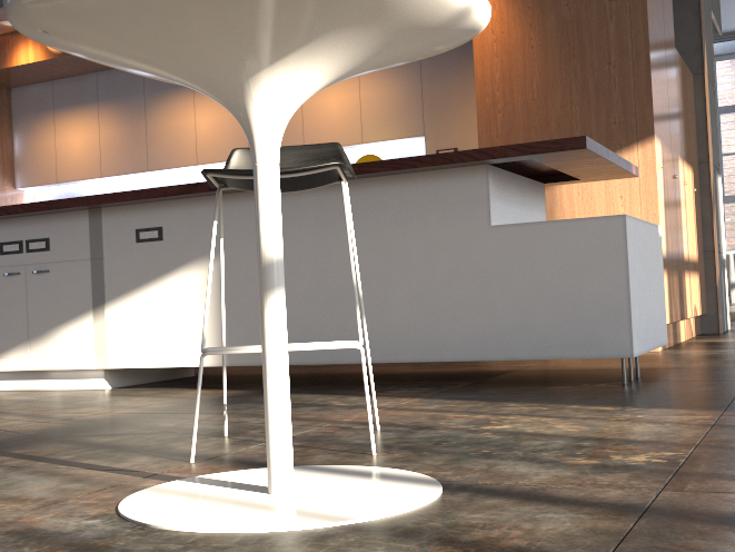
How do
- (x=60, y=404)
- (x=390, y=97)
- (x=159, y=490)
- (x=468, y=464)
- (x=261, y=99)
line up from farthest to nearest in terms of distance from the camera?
1. (x=390, y=97)
2. (x=60, y=404)
3. (x=468, y=464)
4. (x=159, y=490)
5. (x=261, y=99)

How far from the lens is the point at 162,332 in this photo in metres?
4.73

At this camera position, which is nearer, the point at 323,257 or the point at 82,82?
the point at 323,257

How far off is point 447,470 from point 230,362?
102 inches

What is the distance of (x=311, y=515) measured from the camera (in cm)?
168

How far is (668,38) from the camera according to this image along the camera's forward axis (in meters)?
6.64

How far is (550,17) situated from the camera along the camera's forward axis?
6.08m

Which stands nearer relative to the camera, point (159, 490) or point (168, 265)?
point (159, 490)

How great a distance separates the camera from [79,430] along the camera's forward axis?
3.19m

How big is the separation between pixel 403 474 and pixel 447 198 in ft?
7.28

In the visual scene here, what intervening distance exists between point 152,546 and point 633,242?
2.83 metres

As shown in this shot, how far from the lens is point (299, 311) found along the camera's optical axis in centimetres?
441

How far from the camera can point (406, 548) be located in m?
1.46

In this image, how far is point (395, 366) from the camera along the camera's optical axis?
563 centimetres

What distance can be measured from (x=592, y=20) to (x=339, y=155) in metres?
3.70

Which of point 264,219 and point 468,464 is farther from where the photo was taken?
point 468,464

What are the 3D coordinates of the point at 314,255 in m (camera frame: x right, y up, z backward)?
(-0.24, 0.09, -4.38)

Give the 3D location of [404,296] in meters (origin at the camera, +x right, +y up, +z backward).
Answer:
(0.16, -0.09, -4.20)

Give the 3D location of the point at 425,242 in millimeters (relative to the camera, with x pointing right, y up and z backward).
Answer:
(243, 143, -4162)

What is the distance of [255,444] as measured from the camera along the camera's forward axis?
2649mm

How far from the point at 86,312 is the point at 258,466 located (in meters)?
2.91

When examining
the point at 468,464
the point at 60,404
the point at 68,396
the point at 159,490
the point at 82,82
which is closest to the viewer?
the point at 159,490

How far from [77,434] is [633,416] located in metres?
1.69
